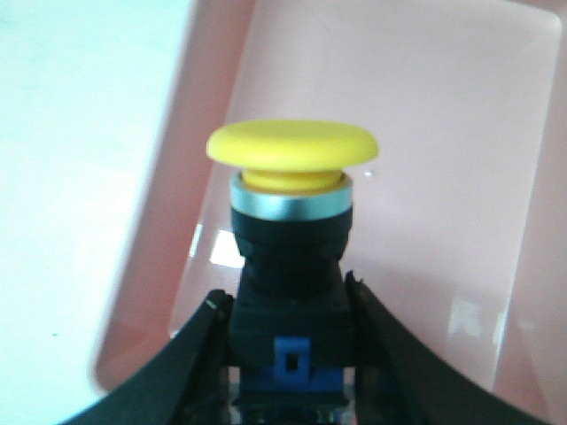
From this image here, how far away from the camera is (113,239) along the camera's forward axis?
0.31 meters

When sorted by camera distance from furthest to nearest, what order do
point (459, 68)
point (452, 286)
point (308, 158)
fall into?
point (459, 68) → point (452, 286) → point (308, 158)

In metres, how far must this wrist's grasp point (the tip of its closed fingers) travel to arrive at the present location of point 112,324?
0.12

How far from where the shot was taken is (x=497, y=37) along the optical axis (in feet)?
1.06

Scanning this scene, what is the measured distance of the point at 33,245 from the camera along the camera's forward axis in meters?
0.31

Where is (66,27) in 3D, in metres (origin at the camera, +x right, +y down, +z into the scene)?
(-0.159, -0.129, 0.325)

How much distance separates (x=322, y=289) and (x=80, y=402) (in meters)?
0.26

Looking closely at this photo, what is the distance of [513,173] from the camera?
31.0 cm

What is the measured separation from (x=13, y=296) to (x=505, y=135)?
361mm

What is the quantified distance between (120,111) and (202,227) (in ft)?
0.35

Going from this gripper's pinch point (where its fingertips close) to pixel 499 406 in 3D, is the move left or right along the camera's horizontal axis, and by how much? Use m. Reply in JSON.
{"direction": "right", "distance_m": 0.028}

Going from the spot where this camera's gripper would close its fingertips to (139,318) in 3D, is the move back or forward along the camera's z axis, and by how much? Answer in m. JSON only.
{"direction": "forward", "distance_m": 0.119}

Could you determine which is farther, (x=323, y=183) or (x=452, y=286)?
(x=452, y=286)

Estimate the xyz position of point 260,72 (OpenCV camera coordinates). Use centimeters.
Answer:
(-1.4, -9.4, 31.6)

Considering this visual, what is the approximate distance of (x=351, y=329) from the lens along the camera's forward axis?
3.51 inches

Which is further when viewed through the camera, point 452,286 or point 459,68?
point 459,68

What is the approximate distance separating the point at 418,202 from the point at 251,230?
0.23m

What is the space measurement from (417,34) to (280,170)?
10.96 inches

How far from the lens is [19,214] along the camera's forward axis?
30.9cm

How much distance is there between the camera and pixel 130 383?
0.07m

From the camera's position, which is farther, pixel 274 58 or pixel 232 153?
pixel 274 58

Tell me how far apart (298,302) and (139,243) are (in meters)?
0.13

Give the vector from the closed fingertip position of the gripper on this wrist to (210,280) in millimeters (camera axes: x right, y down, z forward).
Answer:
(-51, 21, 180)

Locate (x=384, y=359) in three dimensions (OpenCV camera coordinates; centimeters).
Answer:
(1.9, 2.9, 7.9)

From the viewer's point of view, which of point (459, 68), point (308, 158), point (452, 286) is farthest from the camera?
point (459, 68)

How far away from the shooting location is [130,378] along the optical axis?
7.5 cm

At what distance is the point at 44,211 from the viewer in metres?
0.31
